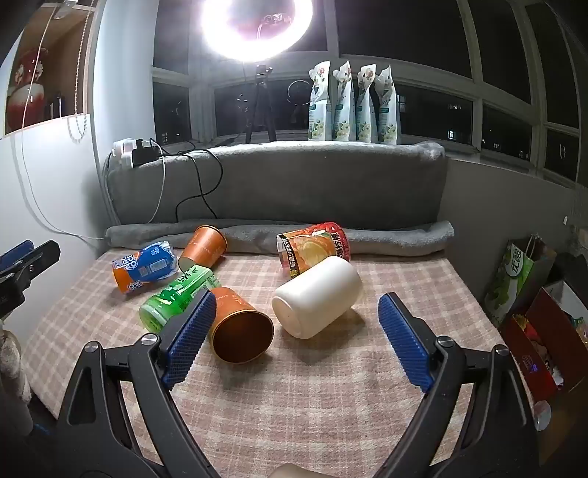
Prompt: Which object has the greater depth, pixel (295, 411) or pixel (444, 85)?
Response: pixel (444, 85)

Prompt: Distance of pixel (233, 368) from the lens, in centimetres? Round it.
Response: 22 cm

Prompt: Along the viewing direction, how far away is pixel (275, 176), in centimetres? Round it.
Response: 43 cm

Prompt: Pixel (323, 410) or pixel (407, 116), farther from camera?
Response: pixel (407, 116)

